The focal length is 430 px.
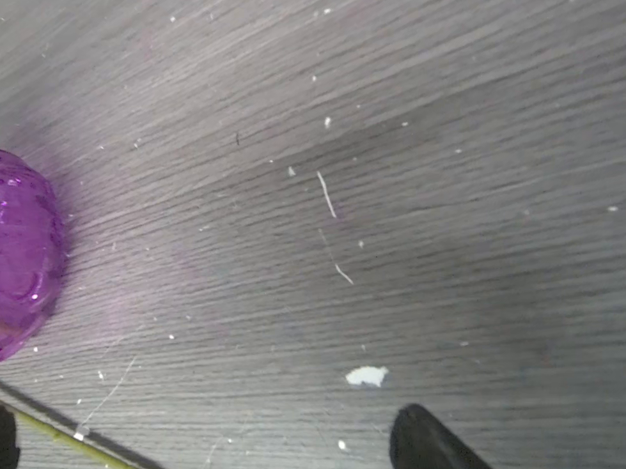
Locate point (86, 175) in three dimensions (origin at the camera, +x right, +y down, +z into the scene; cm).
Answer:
(-11.8, -2.8, 20.2)

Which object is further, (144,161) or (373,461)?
(144,161)

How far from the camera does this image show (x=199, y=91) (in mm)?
181

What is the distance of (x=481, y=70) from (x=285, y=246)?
0.083 metres

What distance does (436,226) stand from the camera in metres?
0.146

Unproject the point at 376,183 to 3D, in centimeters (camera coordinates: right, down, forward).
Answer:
(1.9, -1.7, 15.2)

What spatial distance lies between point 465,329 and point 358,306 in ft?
0.100

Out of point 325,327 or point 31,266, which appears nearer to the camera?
point 325,327

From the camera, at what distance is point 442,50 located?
0.148 meters

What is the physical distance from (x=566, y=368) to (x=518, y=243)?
3.1 cm

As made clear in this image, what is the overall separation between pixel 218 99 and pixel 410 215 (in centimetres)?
9.0

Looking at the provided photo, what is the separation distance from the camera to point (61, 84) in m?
0.215

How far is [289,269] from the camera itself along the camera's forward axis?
16.1 centimetres

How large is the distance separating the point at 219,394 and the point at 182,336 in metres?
0.026

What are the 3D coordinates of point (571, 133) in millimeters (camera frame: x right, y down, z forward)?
(68, -27, 136)

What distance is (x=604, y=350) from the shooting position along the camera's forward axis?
0.132m

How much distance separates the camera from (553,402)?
5.30 inches

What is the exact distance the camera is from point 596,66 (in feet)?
0.441

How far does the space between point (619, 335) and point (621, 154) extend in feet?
0.140

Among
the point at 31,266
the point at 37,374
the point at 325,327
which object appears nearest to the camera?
the point at 325,327

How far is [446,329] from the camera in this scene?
143 millimetres

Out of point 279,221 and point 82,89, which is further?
point 82,89

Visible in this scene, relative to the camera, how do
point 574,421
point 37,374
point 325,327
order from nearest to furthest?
1. point 574,421
2. point 325,327
3. point 37,374
